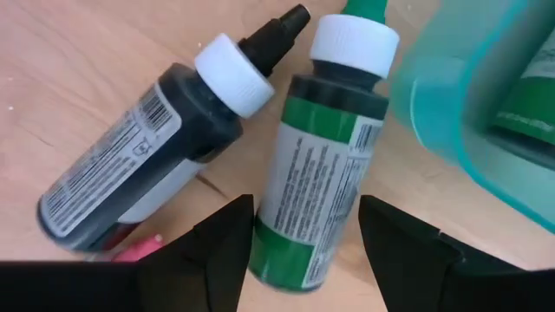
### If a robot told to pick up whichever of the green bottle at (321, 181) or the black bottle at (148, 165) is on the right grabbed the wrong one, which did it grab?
The black bottle.

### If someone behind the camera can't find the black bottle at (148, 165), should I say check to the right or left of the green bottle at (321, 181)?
Left.

